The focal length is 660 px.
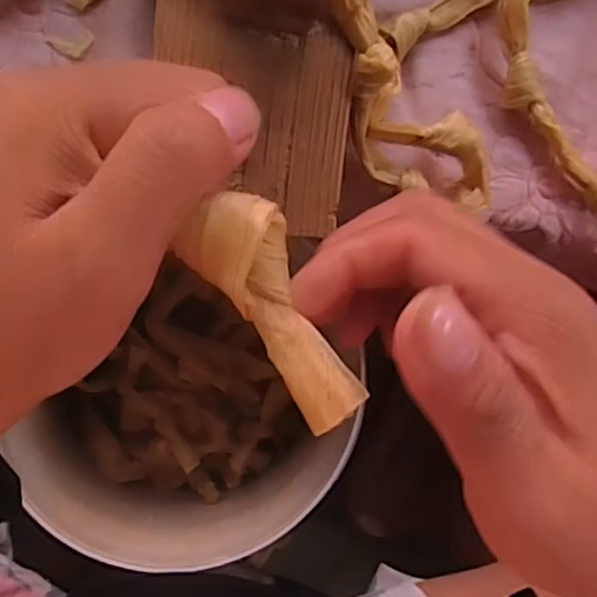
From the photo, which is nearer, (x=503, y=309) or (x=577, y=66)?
(x=503, y=309)

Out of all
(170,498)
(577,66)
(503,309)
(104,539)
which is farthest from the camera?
(170,498)

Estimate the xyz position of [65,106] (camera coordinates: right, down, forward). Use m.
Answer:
(-0.053, -0.044, 0.149)

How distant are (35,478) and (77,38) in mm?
293

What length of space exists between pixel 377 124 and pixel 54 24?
0.515 ft

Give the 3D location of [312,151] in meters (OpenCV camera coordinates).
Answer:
(0.006, -0.065, 0.291)

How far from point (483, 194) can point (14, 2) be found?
0.778 ft

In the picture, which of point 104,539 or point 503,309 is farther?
point 104,539

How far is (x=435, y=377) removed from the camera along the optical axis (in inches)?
5.33

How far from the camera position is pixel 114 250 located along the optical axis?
143 millimetres

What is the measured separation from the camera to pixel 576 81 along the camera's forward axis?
345 mm

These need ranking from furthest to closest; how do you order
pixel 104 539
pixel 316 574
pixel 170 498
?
pixel 316 574
pixel 170 498
pixel 104 539

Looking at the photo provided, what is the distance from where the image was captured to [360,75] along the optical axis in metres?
0.28

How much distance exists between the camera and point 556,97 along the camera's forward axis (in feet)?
1.12

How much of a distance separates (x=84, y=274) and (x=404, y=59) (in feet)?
0.78

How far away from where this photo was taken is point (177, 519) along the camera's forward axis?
497 millimetres

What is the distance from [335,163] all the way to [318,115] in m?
0.02

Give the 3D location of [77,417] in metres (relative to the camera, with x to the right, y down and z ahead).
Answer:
(-0.190, 0.102, 0.557)

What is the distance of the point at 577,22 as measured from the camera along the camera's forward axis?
0.34 metres

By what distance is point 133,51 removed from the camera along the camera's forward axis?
30.7cm

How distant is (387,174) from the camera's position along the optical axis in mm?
312

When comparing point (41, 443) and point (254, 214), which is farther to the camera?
point (41, 443)

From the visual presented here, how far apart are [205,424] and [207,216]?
0.40 metres
